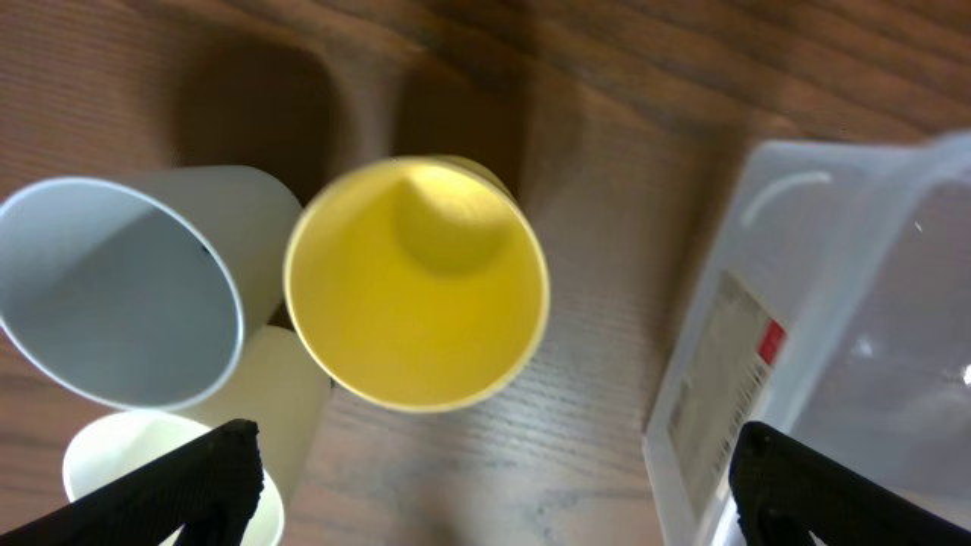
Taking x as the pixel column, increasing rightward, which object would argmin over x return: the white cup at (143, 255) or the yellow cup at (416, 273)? the white cup
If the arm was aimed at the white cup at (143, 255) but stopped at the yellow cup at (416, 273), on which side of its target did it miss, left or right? right
